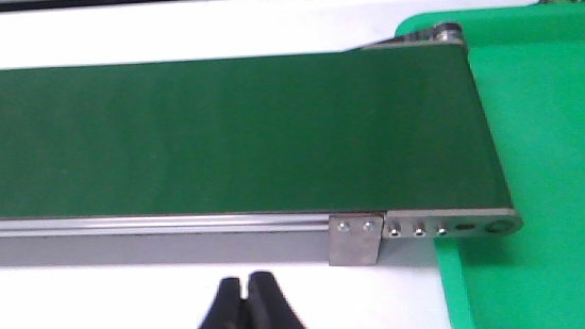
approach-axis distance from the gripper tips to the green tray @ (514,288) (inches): 8.2
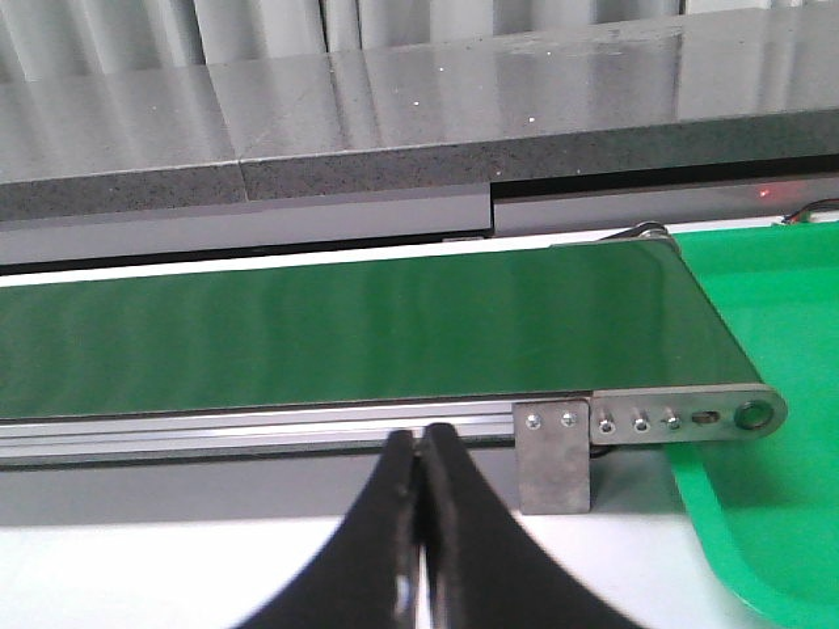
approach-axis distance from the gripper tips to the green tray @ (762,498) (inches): 6.3
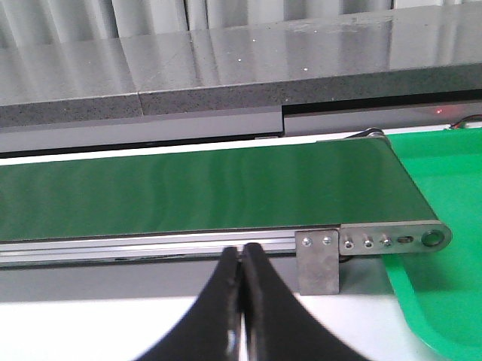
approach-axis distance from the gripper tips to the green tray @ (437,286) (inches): 6.3
